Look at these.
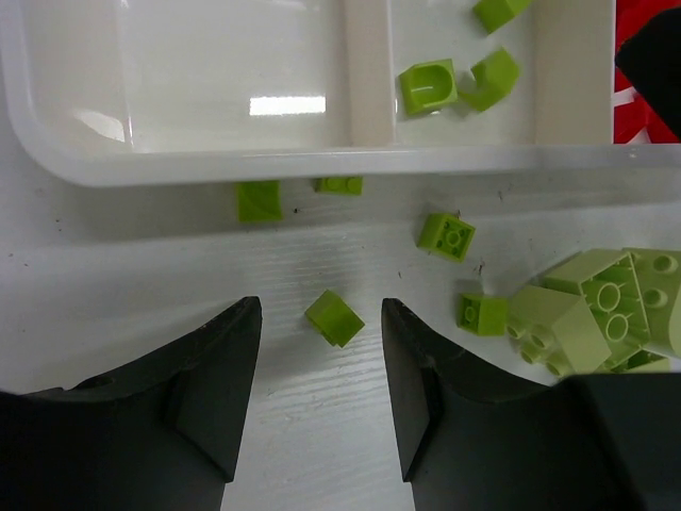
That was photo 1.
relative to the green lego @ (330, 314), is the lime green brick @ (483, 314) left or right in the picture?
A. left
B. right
B.
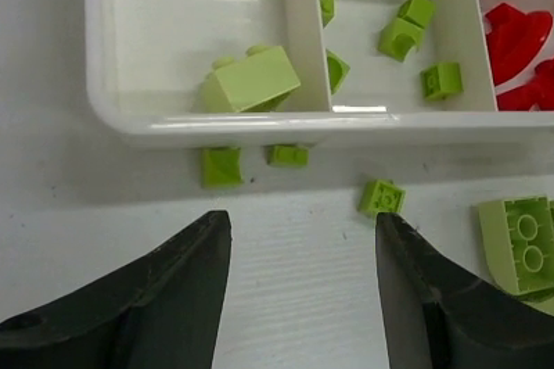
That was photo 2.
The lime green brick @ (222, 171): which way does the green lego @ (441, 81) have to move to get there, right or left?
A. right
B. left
B.
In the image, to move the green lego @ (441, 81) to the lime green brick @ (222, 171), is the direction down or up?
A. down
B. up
A.
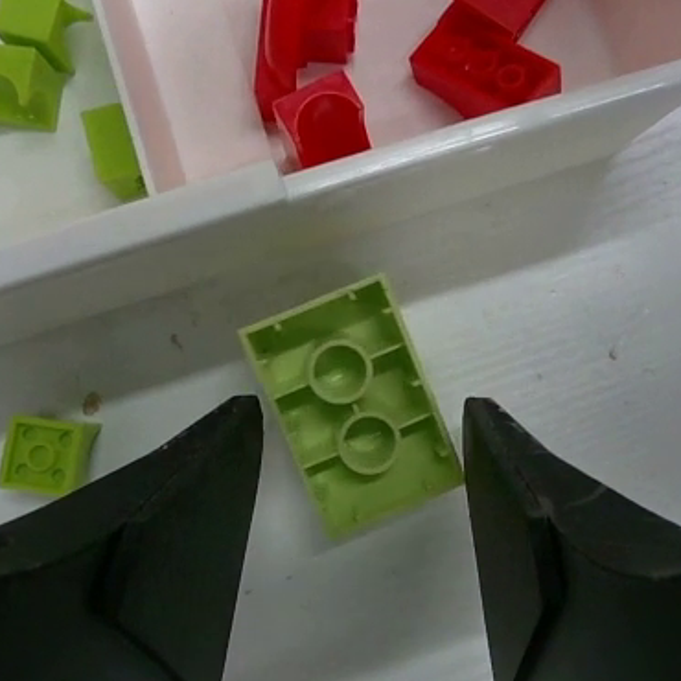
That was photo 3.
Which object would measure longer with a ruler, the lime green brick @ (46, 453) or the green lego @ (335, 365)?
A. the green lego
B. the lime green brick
A.
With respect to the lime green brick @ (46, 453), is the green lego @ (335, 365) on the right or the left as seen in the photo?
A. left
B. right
B.
